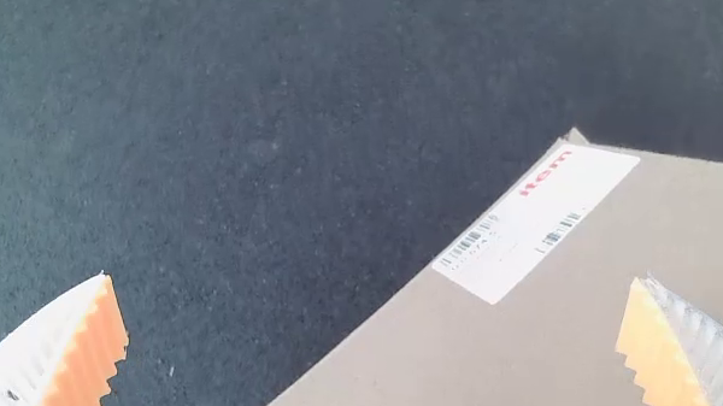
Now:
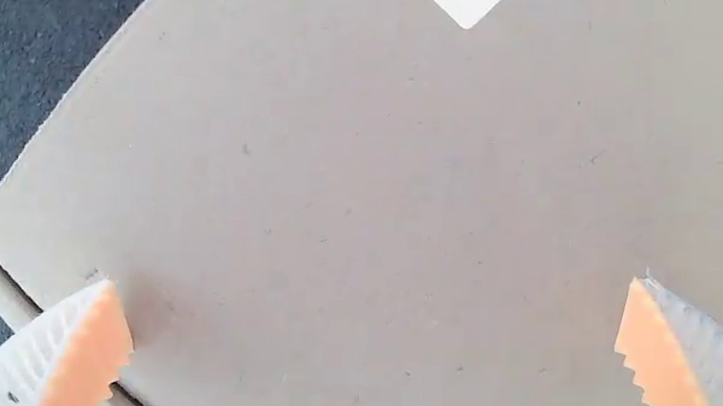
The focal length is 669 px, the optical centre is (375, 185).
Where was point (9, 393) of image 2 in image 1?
out of view
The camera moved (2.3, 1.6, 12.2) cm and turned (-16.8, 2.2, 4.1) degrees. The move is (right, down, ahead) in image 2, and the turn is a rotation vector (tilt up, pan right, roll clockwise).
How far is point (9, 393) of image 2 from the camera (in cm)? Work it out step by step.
Same point in image 1: out of view, so can't triangulate
Depth by eye ≈ 8.5 cm
